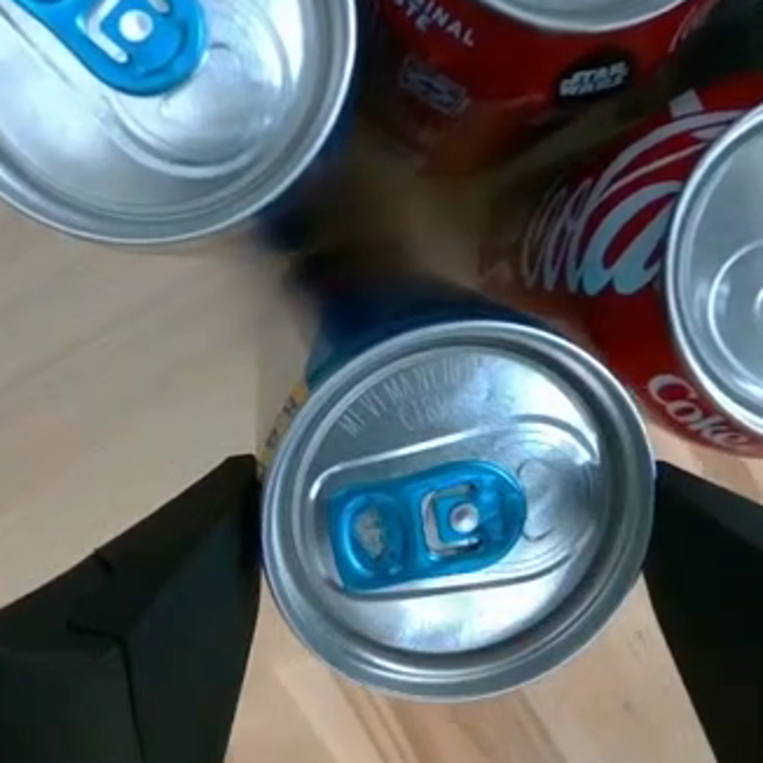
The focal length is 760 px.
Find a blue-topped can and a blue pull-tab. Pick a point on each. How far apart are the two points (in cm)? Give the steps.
Blue-topped can: pixel (459, 459), depth ≈ 9.7 cm
Blue pull-tab: pixel (422, 525), depth ≈ 9.6 cm
Offset in the image plane ≈ 0.9 cm
Depth offset = 9.7 − 9.6 = 0.1 cm
Distance = √(offset in the image plane² + depth offset²) = √(0.9² + 0.1²) = 0.9 cm
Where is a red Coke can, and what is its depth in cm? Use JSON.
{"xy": [527, 22], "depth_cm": 10.4}
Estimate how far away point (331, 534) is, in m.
0.095
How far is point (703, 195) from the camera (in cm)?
10.8
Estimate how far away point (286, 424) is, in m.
0.094
